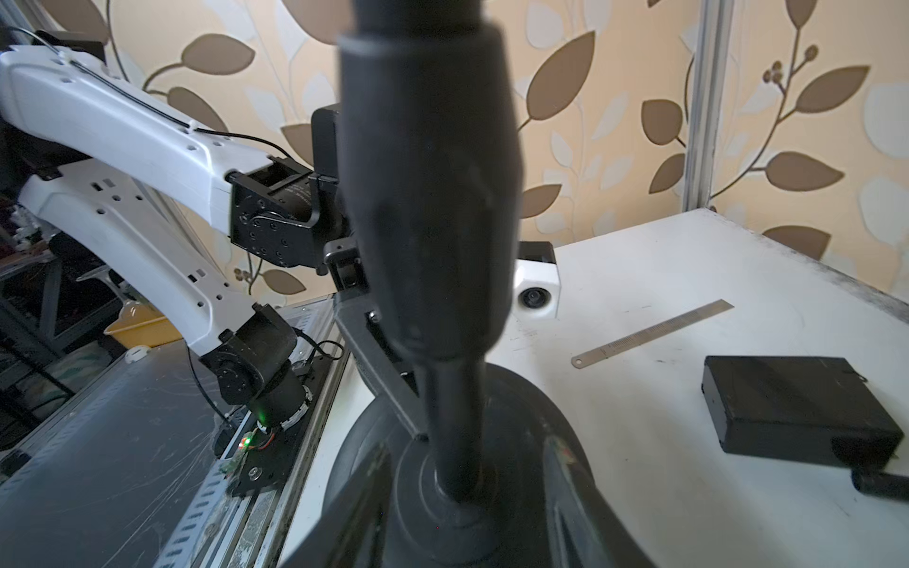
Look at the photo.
Q1. How far to the side of the end effector does the black box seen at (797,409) lie?
A1. right: 26.4 cm

Q2. Determine the left-right offset of the thin ruler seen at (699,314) from the fingertips.
A2. right: 30.2 cm

Q3. Camera-to-thin ruler range?
A3. 41.0 cm

